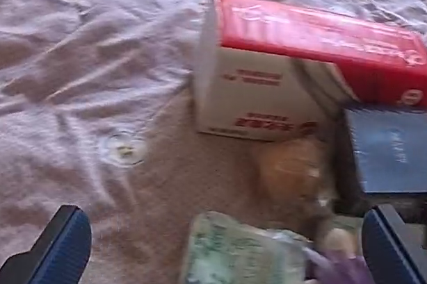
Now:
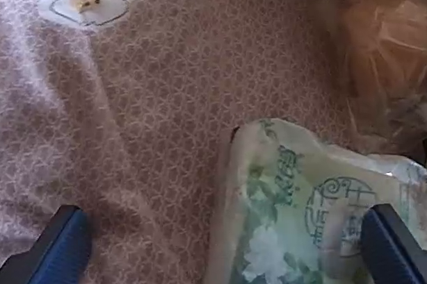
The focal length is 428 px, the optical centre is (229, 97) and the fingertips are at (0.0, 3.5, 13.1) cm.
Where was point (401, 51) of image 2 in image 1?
[284, 175]
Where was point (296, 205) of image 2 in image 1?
[221, 251]
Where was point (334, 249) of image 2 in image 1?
[241, 273]
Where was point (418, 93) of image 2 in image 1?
[301, 197]
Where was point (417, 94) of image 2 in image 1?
[301, 197]
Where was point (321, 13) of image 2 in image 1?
[252, 154]
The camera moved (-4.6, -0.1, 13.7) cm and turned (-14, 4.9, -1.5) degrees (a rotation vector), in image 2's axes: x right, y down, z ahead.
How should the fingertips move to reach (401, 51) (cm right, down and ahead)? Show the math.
Same point in image 1: (284, 175)
Lens distortion: noticeable, but triangulation still works here
Without the rotation = (284, 175) rotated by (14, -4.9, 1.5) degrees = (246, 70)
Disparity in x = 246 - 401 = -155 px
Pixels from centre = 246 - 229 = 17 px
Depth = (focal length · move right - pixels from centre · move ahead) / disparity = (428 · (-4.6) - 17 · 13.7) / (-155) = (-1968.8 - 232.9) / (-155) = -2201.7 / (-155) = 14.2 cm
Right of the camera ≈ 6.1 cm
Down from the camera ≈ -1.6 cm
Offset = (right, down, depth) - fingertips = (6.1, -1.6, 14.2) - (0.0, 3.5, 13.1) = (6.1, -5.1, 1.1) cm
Is that point where the fingertips would close? no
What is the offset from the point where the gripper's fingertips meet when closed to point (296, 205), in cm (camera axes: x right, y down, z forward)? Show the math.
Same point in image 1: (221, 251)
Lens distortion: small
Without the rotation = (221, 251) rotated by (14, -4.9, 1.5) degrees = (183, 140)
Disparity in x = 183 - 296 = -113 px
Pixels from centre = 183 - 229 = -46 px
Depth = (focal length · move right - pixels from centre · move ahead) / disparity = (428 · (-4.6) - (-46) · 13.7) / (-113) = (-1968.8 - (-630.2)) / (-113) = -1338.6 / (-113) = 11.8 cm
Right of the camera = (x - centre x) · depth / focal length = (296 - 229) · 11.8 / 428 = 1.8 cm
Down from the camera = (y - centre y) · depth / focal length = (205 - 97) · 11.8 / 428 = 3.0 cm
Offset = (right, down, depth) - fingertips = (1.8, 3.0, 11.8) - (0.0, 3.5, 13.1) = (1.8, -0.5, -1.3) cm
Is that point where the fingertips would close? yes
